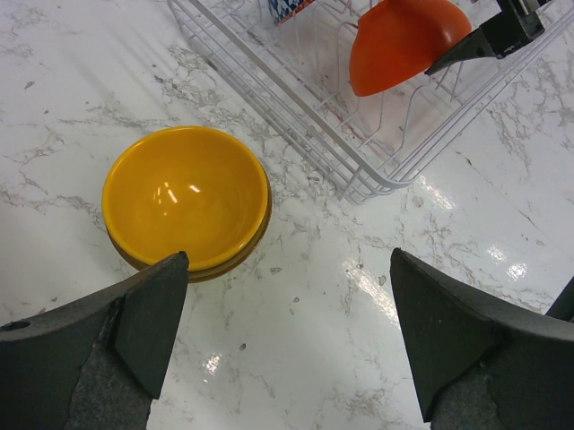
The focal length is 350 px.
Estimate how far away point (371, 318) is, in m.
0.329
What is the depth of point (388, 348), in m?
0.323
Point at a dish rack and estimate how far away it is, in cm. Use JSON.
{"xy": [371, 143], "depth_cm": 38.1}
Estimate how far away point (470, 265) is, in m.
0.354
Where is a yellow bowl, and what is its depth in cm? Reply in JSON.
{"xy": [186, 188], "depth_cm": 27.5}
